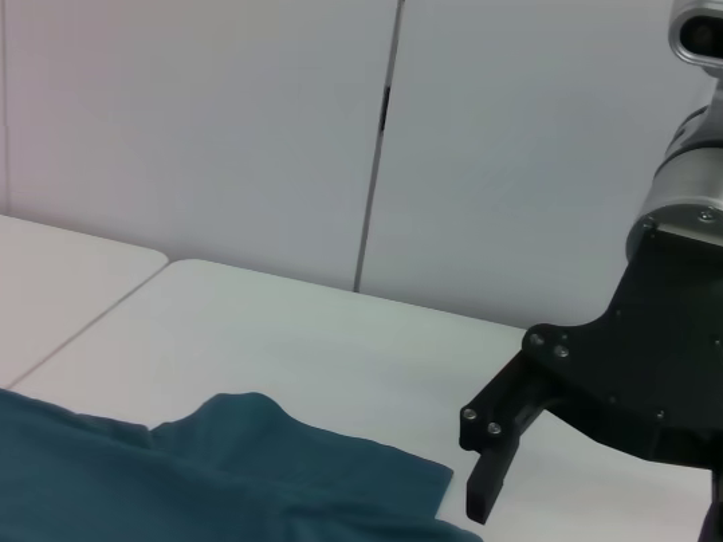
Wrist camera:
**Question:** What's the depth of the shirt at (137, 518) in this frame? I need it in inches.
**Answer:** 18.5 in

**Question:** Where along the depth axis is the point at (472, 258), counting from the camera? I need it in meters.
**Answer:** 0.808 m

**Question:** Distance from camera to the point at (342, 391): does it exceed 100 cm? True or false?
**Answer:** false

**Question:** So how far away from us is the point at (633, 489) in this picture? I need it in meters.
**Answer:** 0.577 m

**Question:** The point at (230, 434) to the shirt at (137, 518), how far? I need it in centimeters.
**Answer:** 10.3 cm

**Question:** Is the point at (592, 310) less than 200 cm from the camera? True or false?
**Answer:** true

